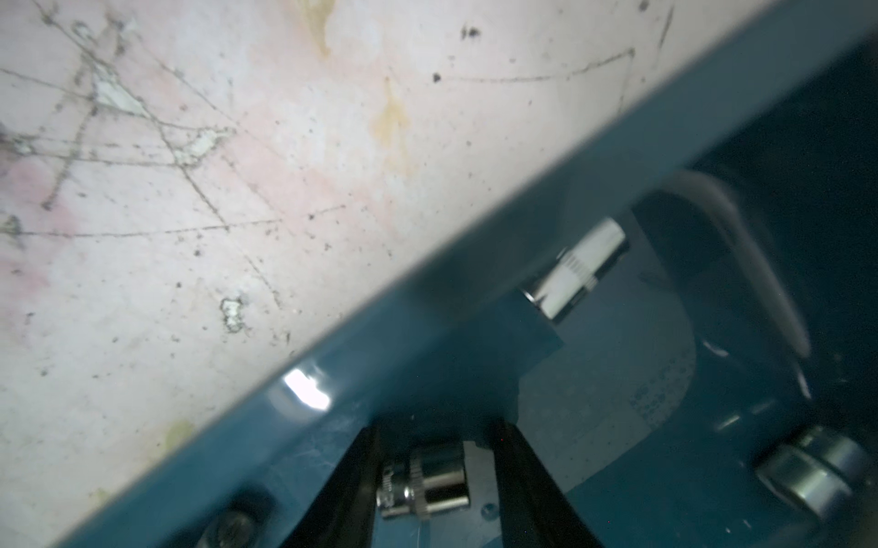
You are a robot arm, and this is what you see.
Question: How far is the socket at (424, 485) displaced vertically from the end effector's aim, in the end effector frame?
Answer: down by 0.4 cm

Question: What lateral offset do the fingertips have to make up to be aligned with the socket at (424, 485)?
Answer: left by 0.3 cm

